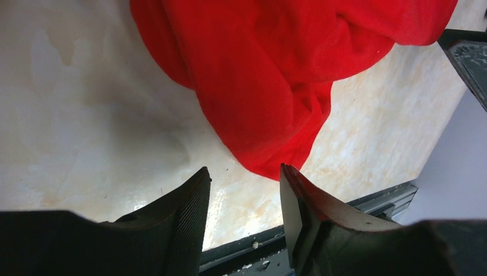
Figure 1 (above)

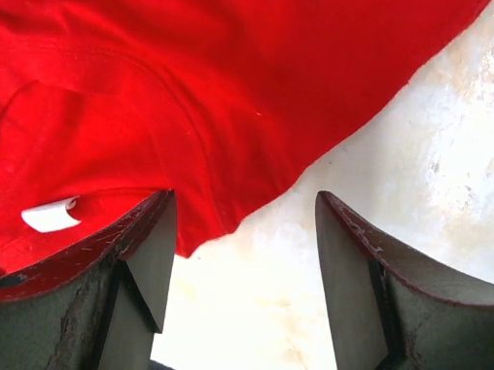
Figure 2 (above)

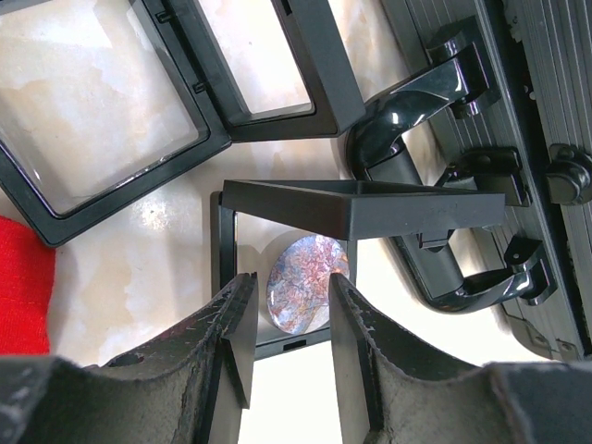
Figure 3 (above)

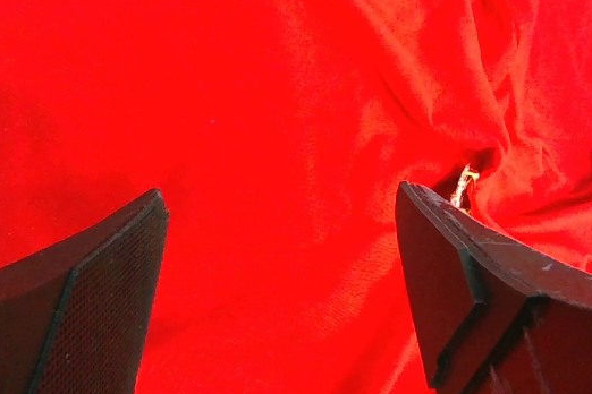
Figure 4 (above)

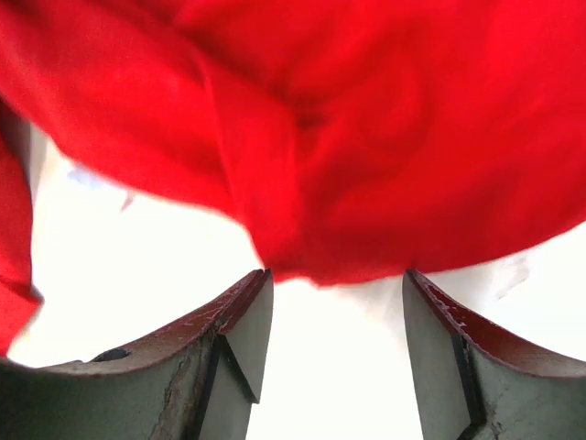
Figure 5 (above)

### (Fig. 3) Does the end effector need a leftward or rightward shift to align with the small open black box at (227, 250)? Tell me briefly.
Left, that's it.

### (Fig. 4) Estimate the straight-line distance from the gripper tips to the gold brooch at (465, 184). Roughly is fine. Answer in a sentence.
Distance is 0.14 m.

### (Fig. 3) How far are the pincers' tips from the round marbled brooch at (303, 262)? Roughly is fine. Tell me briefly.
About 0.02 m.

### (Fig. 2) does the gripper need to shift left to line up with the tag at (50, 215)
Yes.

